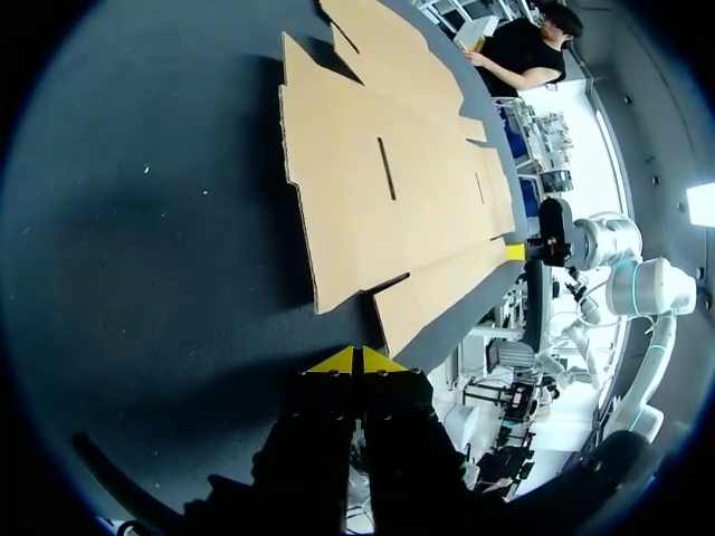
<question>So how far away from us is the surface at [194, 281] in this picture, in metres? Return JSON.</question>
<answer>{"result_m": 0.069}</answer>
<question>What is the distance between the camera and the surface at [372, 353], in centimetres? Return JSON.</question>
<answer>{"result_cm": 9.8}</answer>
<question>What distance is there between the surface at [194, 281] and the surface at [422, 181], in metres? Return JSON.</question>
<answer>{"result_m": 0.161}</answer>
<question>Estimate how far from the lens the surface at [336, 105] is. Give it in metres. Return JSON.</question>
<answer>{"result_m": 0.114}</answer>
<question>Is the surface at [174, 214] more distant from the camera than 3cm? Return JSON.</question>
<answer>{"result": true}</answer>
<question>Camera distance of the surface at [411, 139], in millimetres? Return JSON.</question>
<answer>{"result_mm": 165}</answer>
